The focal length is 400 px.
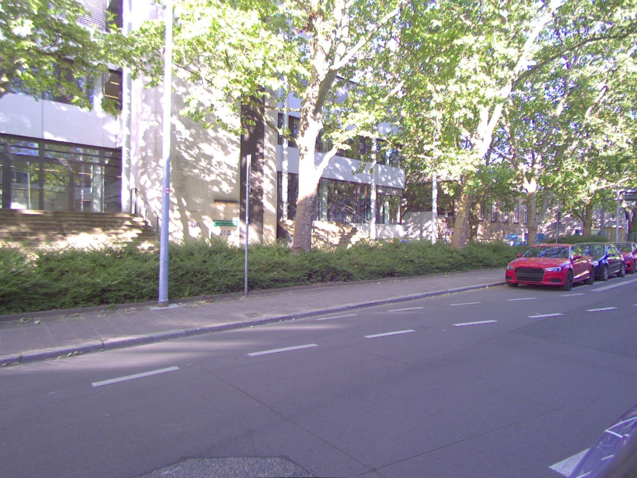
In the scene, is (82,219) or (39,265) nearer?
(39,265)

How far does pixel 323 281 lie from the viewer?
37.0 feet

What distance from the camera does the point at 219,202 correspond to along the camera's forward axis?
17.7m

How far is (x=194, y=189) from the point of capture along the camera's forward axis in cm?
1686

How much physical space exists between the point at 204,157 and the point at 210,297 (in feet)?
33.1

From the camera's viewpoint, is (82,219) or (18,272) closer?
(18,272)

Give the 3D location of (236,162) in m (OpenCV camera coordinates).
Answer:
(-3.82, -3.44, 18.23)

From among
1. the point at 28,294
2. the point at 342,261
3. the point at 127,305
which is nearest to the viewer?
the point at 28,294

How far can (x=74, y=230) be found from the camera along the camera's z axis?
43.7ft

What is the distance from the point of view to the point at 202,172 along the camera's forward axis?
17094mm

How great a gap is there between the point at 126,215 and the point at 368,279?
1014 centimetres

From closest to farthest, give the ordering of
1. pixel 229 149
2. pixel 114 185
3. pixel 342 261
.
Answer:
1. pixel 342 261
2. pixel 229 149
3. pixel 114 185

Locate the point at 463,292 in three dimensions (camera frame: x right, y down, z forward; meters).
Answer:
(4.18, 1.48, 11.64)

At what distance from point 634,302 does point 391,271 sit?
6.39 metres

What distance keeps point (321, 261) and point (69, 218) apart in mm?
9450

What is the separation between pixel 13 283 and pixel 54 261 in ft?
3.71

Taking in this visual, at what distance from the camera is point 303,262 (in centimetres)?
1087

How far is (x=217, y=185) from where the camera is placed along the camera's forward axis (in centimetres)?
1759

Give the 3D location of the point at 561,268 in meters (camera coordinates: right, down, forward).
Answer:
(7.34, 0.85, 12.29)

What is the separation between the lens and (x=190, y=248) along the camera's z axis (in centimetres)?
991

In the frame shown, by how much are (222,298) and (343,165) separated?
73.9 feet

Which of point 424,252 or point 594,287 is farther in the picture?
point 424,252

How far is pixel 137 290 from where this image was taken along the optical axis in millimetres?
7830
